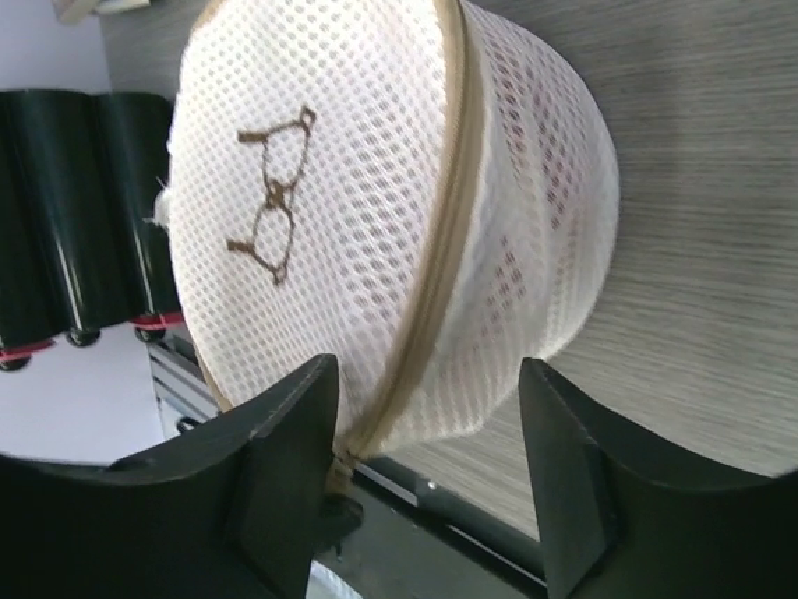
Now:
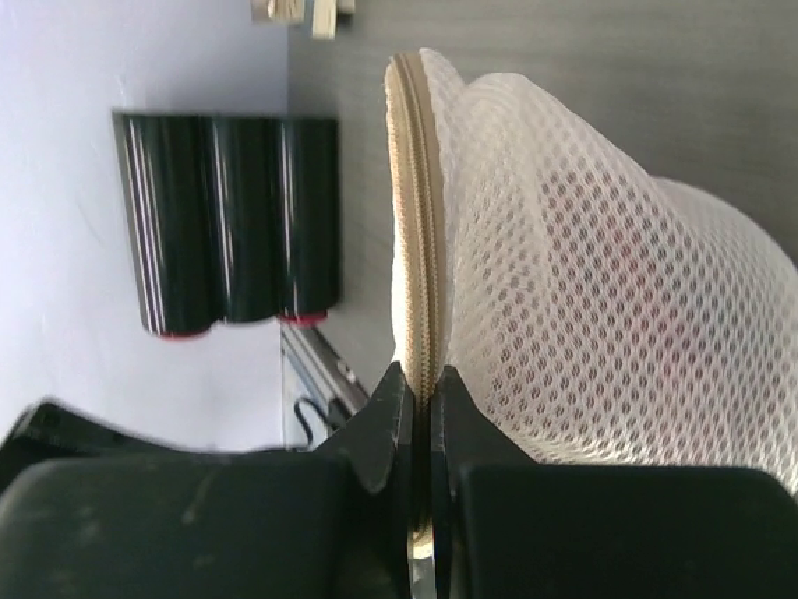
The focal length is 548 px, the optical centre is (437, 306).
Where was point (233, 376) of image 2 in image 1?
[102, 439]
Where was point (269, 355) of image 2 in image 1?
[143, 407]
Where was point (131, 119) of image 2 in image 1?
out of view
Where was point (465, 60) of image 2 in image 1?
out of view
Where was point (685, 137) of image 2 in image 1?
out of view
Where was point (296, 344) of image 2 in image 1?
[171, 380]
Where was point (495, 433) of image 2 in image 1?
on the gripper
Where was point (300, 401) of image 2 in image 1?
hidden
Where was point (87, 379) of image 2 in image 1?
out of view
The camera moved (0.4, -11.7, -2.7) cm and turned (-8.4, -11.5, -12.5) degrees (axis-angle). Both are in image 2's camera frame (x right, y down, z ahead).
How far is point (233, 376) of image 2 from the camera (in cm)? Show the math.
In image 1: (102, 439)
Lens distortion: small
Without the rotation = (102, 439) rotated by (8.4, 11.5, 12.5) degrees = (231, 292)
Parallax in y = 292 - 376 = -84 px
Pixels from centre = 292 - 306 = -14 px
Depth = (focal length * move down - pixels from centre * move ahead) / parallax = (548 * (-11.7) - (-14) * (-2.7)) / (-84) = (-6411.6 - 37.8) / (-84) = -6449.4 / (-84) = 76.8 cm
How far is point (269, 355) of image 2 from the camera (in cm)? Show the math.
In image 1: (143, 407)
Lens distortion: small
Without the rotation = (143, 407) rotated by (8.4, 11.5, 12.5) degrees = (269, 273)
Parallax in y = 273 - 355 = -82 px
Pixels from centre = 273 - 306 = -33 px
Depth = (focal length * move down - pixels from centre * move ahead) / parallax = (548 * (-11.7) - (-33) * (-2.7)) / (-82) = (-6411.6 - 89.1) / (-82) = -6500.7 / (-82) = 79.3 cm
